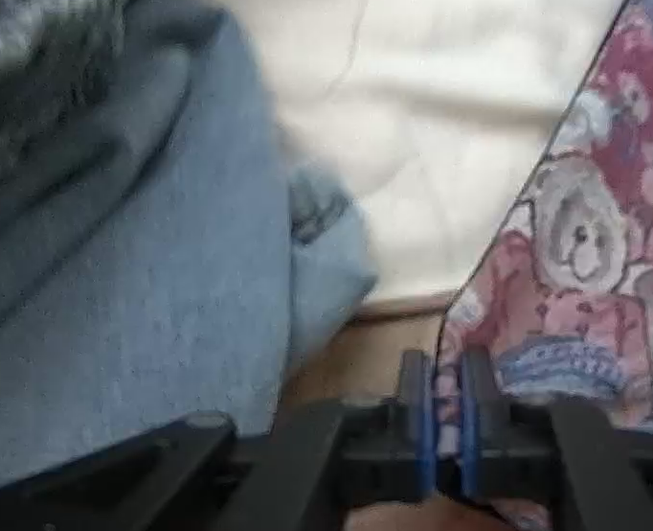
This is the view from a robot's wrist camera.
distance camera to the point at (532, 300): 19.6cm
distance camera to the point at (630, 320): 19.5cm
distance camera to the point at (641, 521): 6.7cm
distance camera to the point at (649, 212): 20.6cm
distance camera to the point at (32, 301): 14.7cm
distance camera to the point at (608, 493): 7.4cm
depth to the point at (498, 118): 20.9cm
